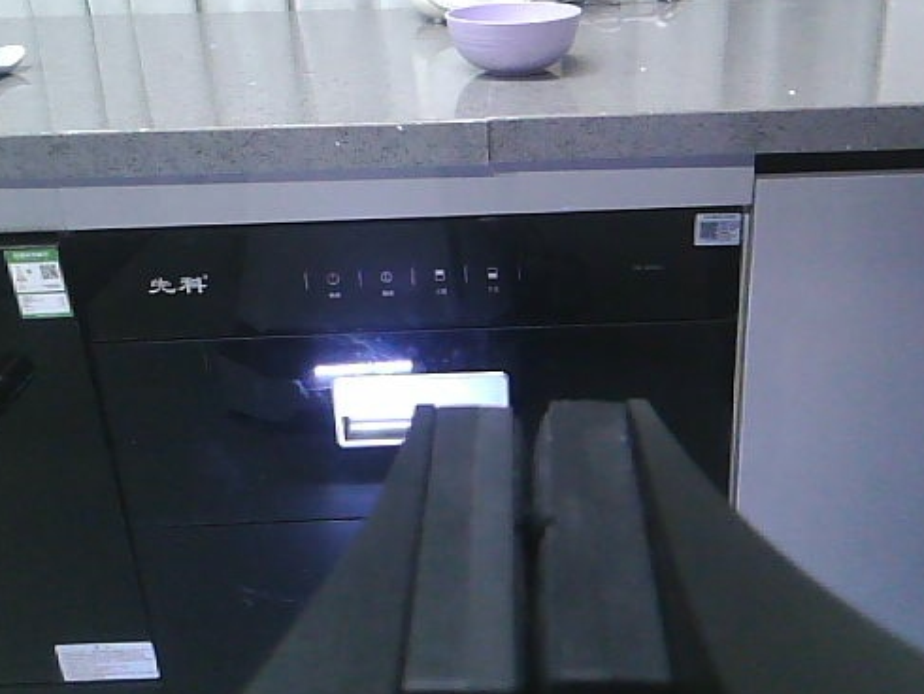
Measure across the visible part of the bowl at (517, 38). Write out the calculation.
Actual span ≈ 11.8 cm
Edge pixels: (451, 38), (574, 38)
Span in pixels = 574 − 451 = 123 px
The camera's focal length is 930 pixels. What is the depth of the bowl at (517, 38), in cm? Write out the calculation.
Depth = focal length × actual span ÷ span in pixels = 930 × 11.8 ÷ 123 = 89.2 cm
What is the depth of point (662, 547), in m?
0.083
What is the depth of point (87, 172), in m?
0.781
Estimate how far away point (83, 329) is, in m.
0.843
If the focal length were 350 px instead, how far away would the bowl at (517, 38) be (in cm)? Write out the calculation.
Depth = focal length × actual span ÷ span in pixels = 350 × 11.8 ÷ 123 = 33.6 cm
